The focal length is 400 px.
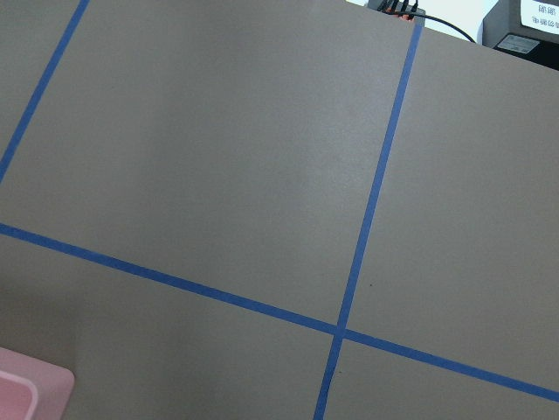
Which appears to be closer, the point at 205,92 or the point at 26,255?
the point at 26,255

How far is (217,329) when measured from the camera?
41.1cm

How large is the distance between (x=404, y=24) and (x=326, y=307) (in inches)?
14.60

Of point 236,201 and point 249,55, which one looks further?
point 249,55

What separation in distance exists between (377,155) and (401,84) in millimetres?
100

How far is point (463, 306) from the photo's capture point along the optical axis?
441mm

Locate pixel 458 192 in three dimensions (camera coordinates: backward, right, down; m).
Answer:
(-0.472, 0.209, -0.018)

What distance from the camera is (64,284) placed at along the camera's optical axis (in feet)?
1.330

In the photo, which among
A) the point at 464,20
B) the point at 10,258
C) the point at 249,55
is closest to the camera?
the point at 10,258

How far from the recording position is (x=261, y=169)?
45.4 cm

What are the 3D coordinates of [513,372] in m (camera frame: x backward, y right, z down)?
(-0.430, 0.250, 0.175)

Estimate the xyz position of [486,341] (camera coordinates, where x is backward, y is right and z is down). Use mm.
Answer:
(-434, 224, 144)

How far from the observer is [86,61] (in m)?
0.462

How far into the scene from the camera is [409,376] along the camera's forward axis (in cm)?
41.8

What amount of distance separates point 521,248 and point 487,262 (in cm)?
4.7

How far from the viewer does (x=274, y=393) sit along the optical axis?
40.2 centimetres

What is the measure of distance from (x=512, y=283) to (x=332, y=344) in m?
0.217

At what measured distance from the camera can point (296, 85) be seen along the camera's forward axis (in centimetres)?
48.2

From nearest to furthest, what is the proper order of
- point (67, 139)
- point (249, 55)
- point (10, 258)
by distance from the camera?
point (10, 258)
point (67, 139)
point (249, 55)

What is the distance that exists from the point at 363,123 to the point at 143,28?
28.6cm

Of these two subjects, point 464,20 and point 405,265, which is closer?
point 405,265

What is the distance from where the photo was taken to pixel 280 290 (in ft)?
1.397

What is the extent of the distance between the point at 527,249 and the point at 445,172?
0.419 feet
